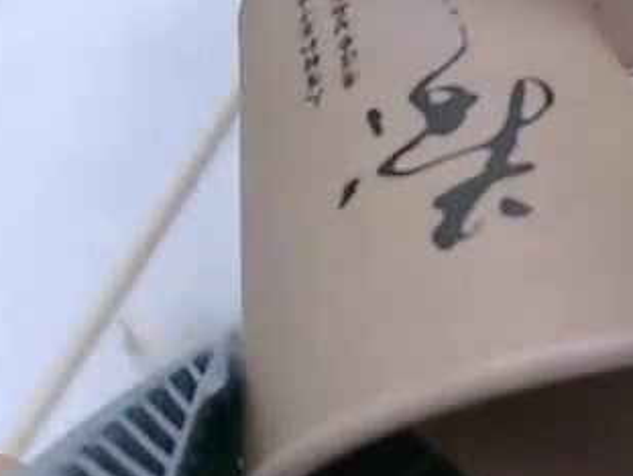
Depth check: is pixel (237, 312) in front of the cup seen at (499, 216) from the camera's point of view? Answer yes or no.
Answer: no
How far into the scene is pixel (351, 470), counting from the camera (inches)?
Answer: 4.0 in or so.
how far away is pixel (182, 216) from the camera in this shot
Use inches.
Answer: About 9.4 in from the camera.
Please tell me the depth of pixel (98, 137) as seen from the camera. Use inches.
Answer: That's 10.6 in.
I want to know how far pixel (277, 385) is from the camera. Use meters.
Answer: 0.105 m from the camera.
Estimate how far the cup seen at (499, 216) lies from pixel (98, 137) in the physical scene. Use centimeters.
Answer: My estimate is 19.4 cm.
